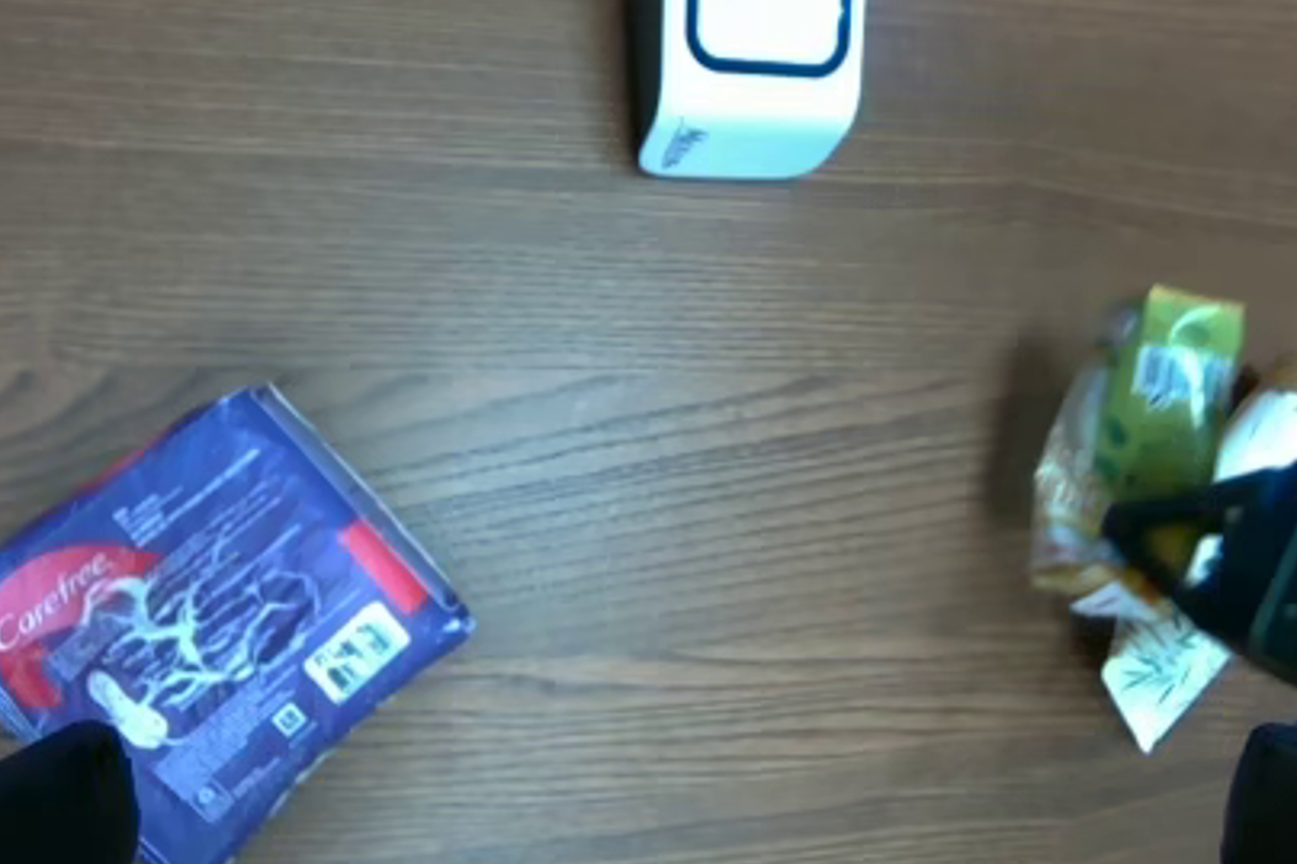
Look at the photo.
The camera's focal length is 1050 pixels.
Before I go further, how long is the green packet located at 1176,361?
=> It comes to about 0.087 metres.
